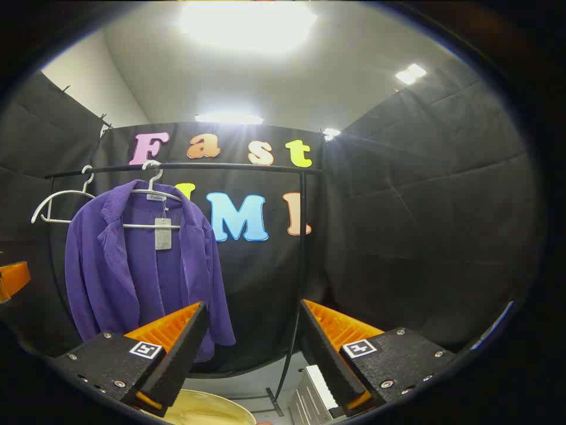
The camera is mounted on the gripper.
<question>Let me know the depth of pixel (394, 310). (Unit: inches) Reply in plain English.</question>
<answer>Looking through the camera, pixel (394, 310) is about 23.9 inches away.</answer>
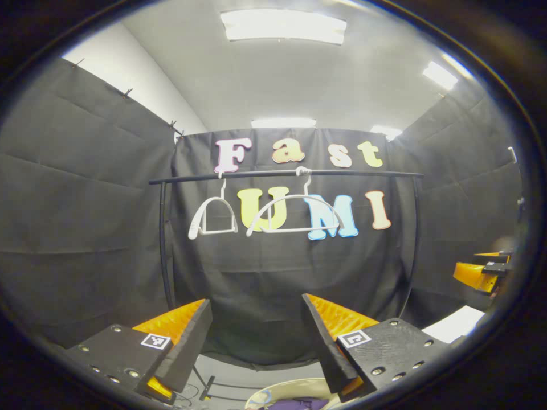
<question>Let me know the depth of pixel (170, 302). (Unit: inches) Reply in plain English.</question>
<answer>Looking through the camera, pixel (170, 302) is about 19.0 inches away.</answer>
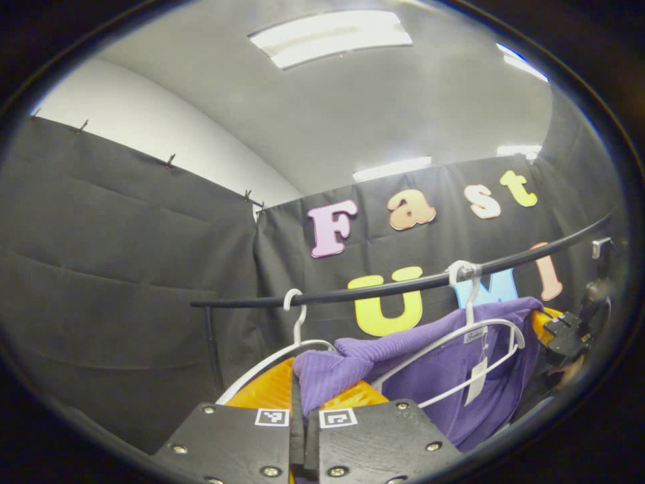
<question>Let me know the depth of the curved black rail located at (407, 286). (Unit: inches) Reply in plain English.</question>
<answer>Looking through the camera, the curved black rail located at (407, 286) is about 9.5 inches away.</answer>
